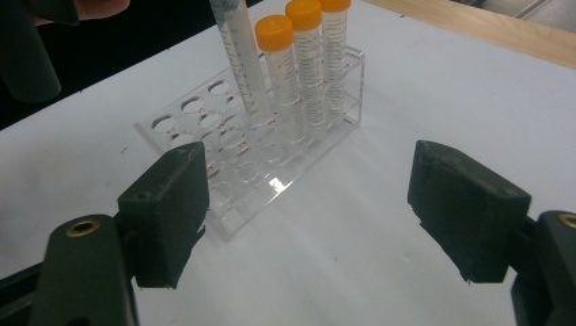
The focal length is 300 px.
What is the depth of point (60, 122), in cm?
33.6
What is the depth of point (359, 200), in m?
0.22
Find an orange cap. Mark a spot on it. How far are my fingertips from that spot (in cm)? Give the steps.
Where the fingertips would meet: pixel (311, 180), depth ≈ 11.2 cm
Orange cap: pixel (300, 15), depth ≈ 16.5 cm
Ahead = object depth − fingertip depth = 16.5 − 11.2 = 5.3 cm
Right of the fingertips ≈ -0.1 cm
Down from the fingertips ≈ -8.9 cm
Total distance = √(ahead² + right² + down²) = √(5.3² + (-0.1)² + (-8.9)²) = 10.4 cm
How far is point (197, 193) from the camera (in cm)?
9.2
